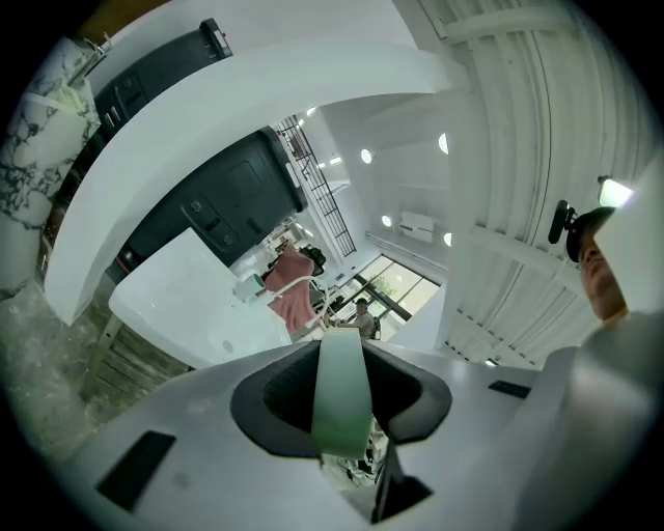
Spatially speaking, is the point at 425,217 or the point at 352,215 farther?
the point at 352,215

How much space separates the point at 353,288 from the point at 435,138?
6.076 m

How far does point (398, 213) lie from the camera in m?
5.689

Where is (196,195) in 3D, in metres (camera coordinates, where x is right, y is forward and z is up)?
(-0.599, 0.515, 0.302)

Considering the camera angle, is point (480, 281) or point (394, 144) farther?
point (394, 144)

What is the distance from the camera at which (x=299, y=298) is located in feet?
4.099

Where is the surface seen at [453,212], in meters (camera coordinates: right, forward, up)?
(1.261, 1.381, 0.563)

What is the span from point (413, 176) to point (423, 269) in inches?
137.00

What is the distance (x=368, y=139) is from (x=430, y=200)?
284.0cm

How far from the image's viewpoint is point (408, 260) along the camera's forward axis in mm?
6368

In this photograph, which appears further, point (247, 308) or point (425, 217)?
point (425, 217)

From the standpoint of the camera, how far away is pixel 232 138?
42.2cm

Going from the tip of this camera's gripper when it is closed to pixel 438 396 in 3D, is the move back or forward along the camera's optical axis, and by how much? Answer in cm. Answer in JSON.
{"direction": "back", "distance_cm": 6.8}

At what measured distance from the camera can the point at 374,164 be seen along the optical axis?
498.7 centimetres

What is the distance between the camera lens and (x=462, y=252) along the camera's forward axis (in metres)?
1.637

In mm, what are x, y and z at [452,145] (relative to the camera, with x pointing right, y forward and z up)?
(993, 938, 1008)

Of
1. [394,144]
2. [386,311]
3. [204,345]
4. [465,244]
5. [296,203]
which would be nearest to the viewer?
[204,345]

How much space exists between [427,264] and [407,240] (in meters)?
1.323

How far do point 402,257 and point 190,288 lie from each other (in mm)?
7184

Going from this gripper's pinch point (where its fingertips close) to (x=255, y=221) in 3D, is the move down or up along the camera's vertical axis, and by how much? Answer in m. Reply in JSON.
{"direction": "up", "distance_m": 0.284}

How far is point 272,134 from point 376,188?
6.199m

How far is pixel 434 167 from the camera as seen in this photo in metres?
3.368

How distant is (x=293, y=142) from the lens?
15.898 ft

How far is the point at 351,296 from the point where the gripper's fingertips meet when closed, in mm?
6749

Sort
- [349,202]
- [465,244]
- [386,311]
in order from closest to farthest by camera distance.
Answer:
[465,244]
[386,311]
[349,202]

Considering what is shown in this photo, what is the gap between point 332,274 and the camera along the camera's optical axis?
756.5 cm

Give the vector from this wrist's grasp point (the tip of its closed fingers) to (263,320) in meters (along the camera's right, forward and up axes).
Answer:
(-0.340, 0.556, -0.206)
